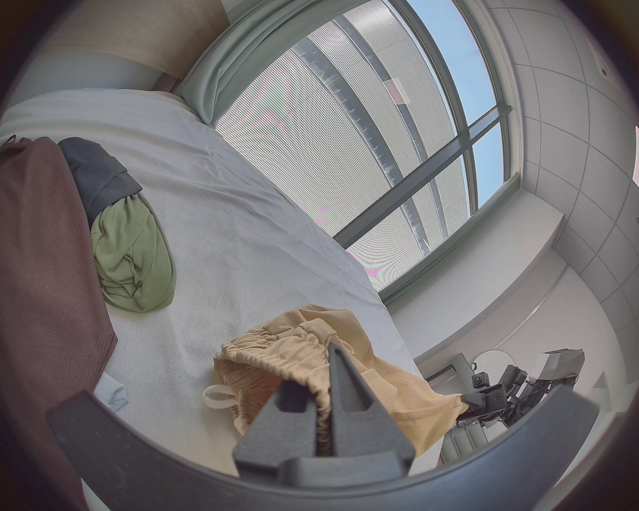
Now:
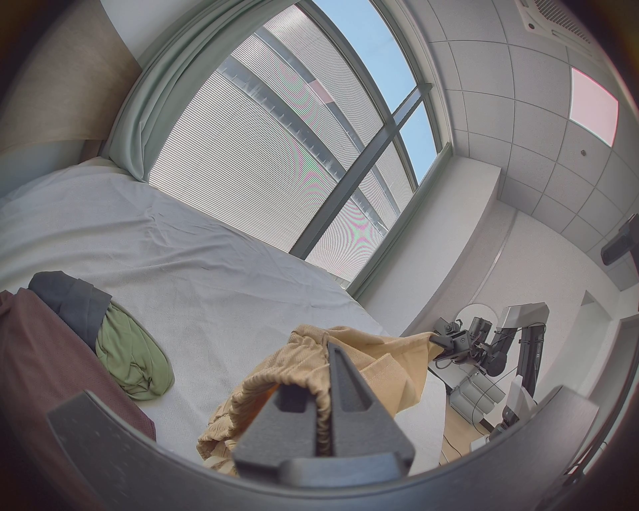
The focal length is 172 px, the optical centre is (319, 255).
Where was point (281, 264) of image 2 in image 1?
[323, 243]
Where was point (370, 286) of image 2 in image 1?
[399, 299]
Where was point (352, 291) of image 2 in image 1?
[381, 297]
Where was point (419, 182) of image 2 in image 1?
[480, 206]
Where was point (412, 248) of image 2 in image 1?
[455, 272]
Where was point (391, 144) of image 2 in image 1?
[459, 159]
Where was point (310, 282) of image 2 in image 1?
[347, 270]
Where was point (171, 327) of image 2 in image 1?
[194, 246]
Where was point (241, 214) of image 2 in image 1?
[296, 185]
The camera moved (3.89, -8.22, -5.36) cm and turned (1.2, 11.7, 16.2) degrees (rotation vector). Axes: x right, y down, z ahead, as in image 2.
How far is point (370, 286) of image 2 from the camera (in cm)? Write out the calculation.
Match in image 1: (399, 299)
Lens distortion: too large to triangulate
Estimated depth ≈ 221.9 cm
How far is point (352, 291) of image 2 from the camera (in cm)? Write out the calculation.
Match in image 1: (381, 297)
Lens distortion: small
Without the rotation = (381, 297) rotated by (-1.2, -11.7, -16.2) degrees = (353, 285)
Disparity in y = 285 − 291 = -6 px, too small to triangulate
Estimated depth ≈ 216.1 cm
